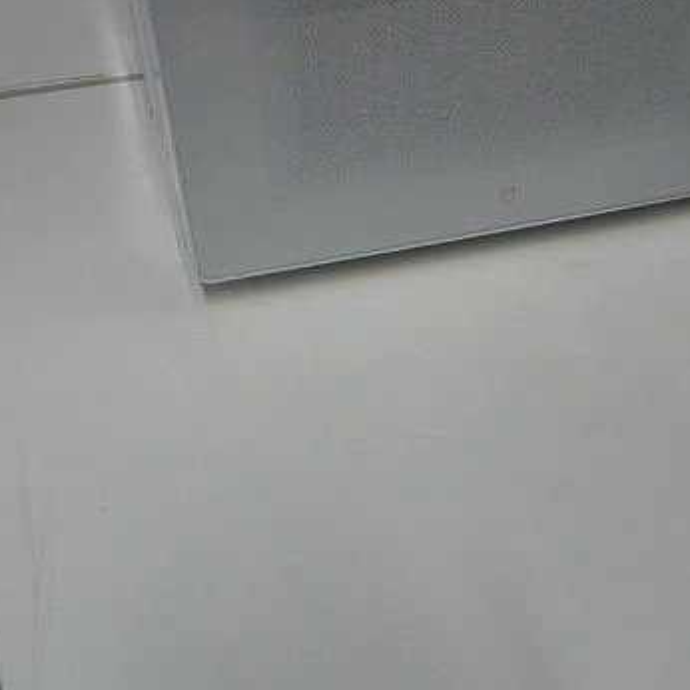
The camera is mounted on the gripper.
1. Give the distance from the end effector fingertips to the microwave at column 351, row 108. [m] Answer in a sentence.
I'd put it at 0.371 meters.
